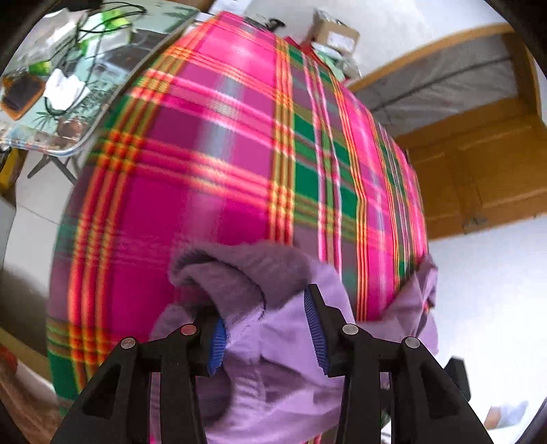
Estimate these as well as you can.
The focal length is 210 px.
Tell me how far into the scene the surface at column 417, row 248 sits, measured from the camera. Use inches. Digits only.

18.1

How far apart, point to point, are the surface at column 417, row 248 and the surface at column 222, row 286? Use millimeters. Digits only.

534

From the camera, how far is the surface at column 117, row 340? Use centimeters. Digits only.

9.5

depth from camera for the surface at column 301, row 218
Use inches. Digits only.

8.3

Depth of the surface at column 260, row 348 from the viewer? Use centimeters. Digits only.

15.1

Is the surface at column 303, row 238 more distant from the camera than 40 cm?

no

